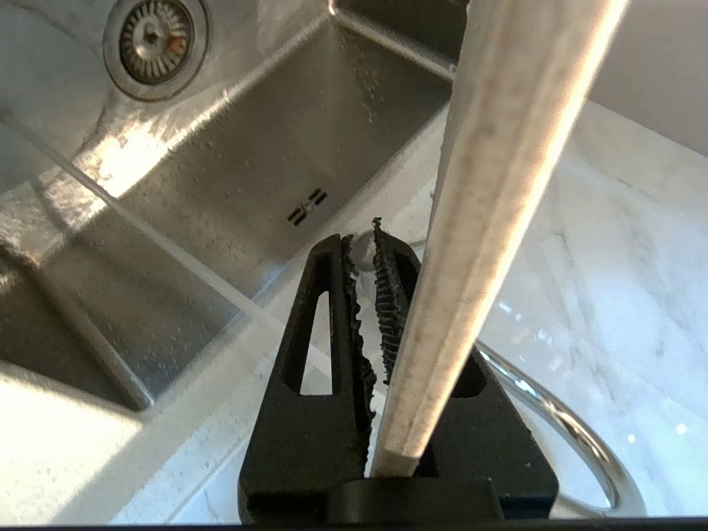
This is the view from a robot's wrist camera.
Estimate the distance from the camera to the spot at (640, 442). Roughly is fine.
0.49 m.
Give me the depth of the spot at (76, 328). Roughly is fine.
0.43 m.
how much behind the spot at (2, 164) is the spot at (629, 380)
Roughly is fine.
0.14 m.
Of the spot at (293, 185) and the spot at (613, 94), is the latter farther from the camera?
Yes.
the depth at the spot at (132, 299)? Roughly is fine.
0.45 m.
